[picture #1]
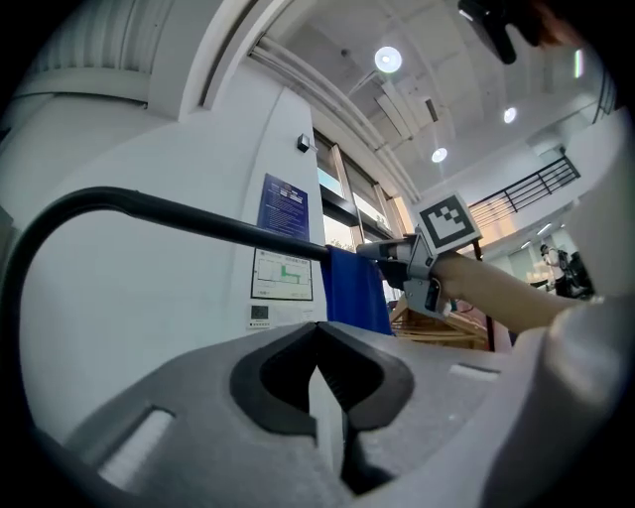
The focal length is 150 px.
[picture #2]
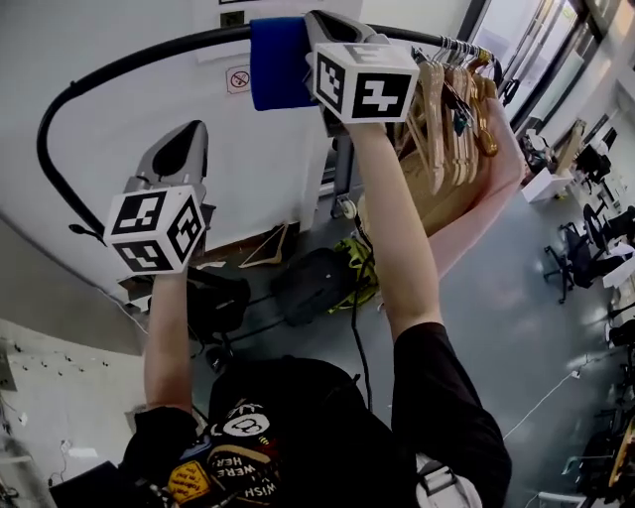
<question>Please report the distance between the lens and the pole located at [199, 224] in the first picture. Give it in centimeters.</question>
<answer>Roughly 12.1 centimeters from the viewpoint.</answer>
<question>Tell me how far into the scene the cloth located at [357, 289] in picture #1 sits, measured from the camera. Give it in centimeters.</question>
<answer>About 23.1 centimeters.</answer>
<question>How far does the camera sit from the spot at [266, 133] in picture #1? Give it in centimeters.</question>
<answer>That's 90.6 centimeters.</answer>
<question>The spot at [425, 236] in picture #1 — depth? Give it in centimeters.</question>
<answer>It's about 16.0 centimeters away.</answer>
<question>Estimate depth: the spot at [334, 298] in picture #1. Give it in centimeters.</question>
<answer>21.0 centimeters, roughly.</answer>
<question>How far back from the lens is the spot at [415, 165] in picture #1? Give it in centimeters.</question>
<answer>It's 399.7 centimeters away.</answer>
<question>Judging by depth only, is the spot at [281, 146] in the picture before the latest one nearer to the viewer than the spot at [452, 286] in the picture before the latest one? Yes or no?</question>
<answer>No</answer>
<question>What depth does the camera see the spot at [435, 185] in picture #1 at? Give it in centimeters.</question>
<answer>Its depth is about 386.5 centimeters.</answer>
